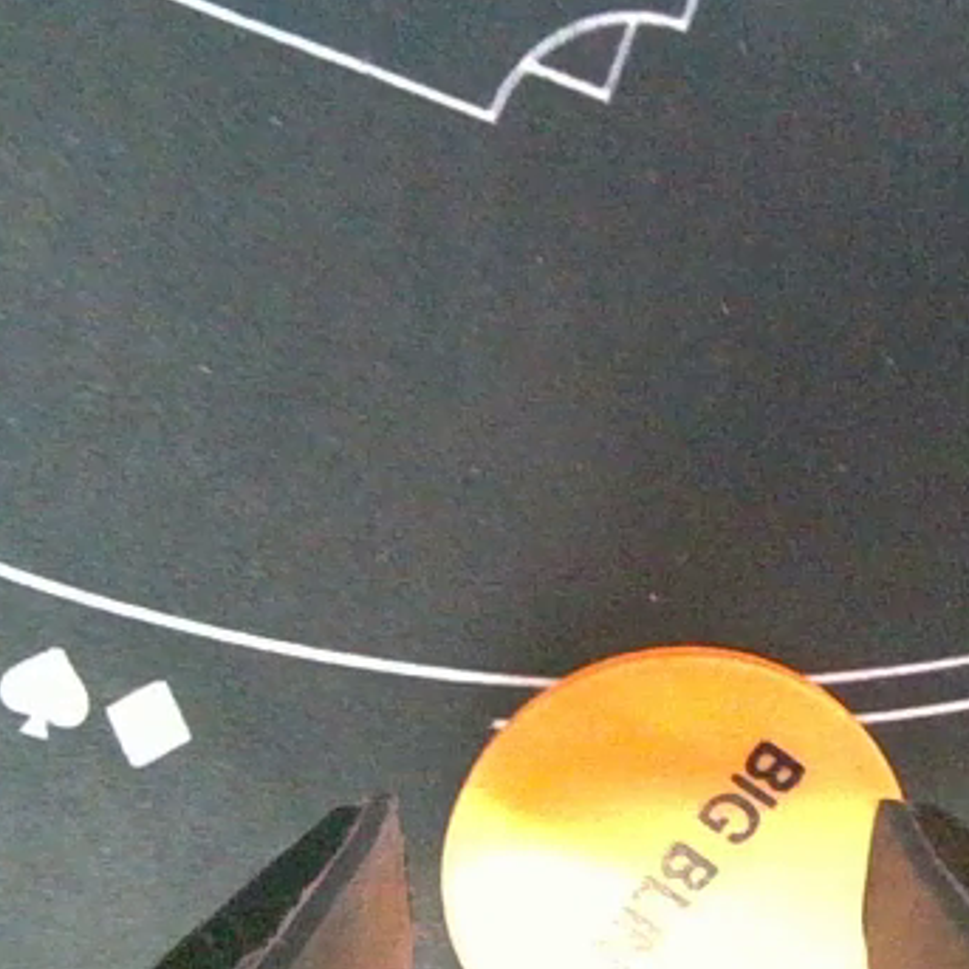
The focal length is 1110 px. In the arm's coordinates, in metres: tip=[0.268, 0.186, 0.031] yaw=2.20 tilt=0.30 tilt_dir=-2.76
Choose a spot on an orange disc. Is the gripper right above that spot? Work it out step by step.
Orange disc: at (659, 837)
Going straight down, the gripper lands at: (626, 777)
Error right in the image ~ 0.004 m
Error up in the image ~ -0.007 m
Image right, in the arm's axes = (cos(yaw), sin(yaw)) = (cos(2.20), sin(2.20)) = (-0.589, 0.808)
Image up, in the arm's axes = (-sin(yaw), cos(yaw)) = (-0.808, -0.589)
Move = error right * image right + error up * image up = 0.004 * (-0.589, 0.808) + (-0.007) * (-0.808, -0.589) = (0.003, 0.007) m
Target = tip + move = (0.268, 0.186) + (0.003, 0.007) = (0.271, 0.193) m
Distance to move = sqrt(0.003**2 + 0.007**2) = 0.008 m
Lined up (within 0.02 m)? 0.008 < 0.02, so yes
